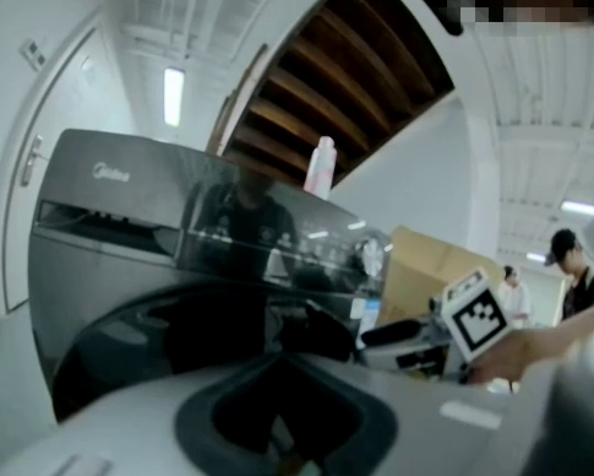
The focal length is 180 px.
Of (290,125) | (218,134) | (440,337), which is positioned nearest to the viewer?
(440,337)

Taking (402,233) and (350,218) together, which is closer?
(350,218)

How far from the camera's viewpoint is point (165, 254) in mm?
162

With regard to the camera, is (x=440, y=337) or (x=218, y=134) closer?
(x=440, y=337)

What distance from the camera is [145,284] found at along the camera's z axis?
0.491 feet

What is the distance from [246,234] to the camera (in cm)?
20.5

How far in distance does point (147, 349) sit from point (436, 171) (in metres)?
1.796

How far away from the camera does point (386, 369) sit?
0.187m

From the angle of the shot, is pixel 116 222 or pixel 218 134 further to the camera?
pixel 218 134

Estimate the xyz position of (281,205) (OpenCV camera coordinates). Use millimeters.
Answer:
(-19, -40, 227)

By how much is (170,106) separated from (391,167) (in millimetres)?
2571

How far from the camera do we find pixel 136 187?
15.0cm

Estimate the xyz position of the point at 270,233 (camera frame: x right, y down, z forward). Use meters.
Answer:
(-0.032, -0.005, 0.219)

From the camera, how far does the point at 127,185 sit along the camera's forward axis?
0.479 feet

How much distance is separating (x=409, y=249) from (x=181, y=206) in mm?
904

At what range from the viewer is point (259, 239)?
0.212 m

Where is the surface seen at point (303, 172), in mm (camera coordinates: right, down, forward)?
(69, -687, 1907)

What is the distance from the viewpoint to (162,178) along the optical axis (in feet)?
0.535

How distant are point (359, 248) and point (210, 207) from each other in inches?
9.24

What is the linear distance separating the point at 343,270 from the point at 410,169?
5.173ft

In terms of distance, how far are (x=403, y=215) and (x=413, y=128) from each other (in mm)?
819

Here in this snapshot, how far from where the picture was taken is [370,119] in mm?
1492

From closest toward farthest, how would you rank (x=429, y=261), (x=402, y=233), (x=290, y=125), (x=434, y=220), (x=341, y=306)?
(x=341, y=306) → (x=429, y=261) → (x=402, y=233) → (x=434, y=220) → (x=290, y=125)
